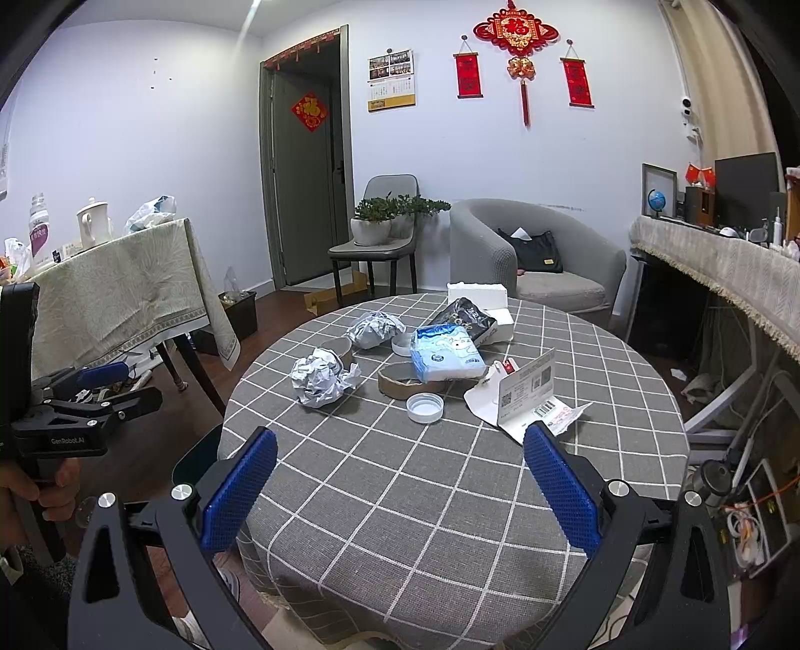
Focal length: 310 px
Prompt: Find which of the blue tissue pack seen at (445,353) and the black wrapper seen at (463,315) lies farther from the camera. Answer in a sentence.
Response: Seen from the camera, of the blue tissue pack seen at (445,353) and the black wrapper seen at (463,315) the further one is the black wrapper.

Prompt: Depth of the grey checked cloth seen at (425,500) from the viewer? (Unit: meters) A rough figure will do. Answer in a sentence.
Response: The depth of the grey checked cloth seen at (425,500) is 0.18 meters.

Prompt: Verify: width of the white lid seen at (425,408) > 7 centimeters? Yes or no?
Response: No

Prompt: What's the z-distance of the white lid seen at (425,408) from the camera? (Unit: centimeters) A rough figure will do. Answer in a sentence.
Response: The distance between the lens and the white lid seen at (425,408) is 26 centimeters.

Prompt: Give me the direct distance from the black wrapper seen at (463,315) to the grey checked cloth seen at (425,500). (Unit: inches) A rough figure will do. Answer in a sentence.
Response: A straight line from the black wrapper seen at (463,315) to the grey checked cloth seen at (425,500) would be 8 inches long.

